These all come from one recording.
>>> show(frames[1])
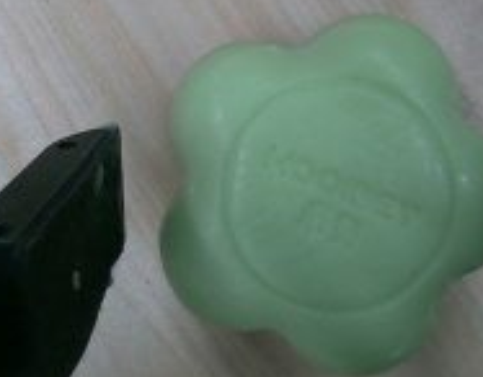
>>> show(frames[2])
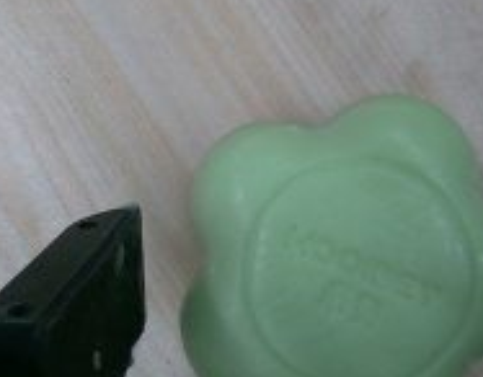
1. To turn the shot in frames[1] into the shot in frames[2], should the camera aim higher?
yes
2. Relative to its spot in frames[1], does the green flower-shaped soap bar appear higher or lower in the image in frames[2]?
lower
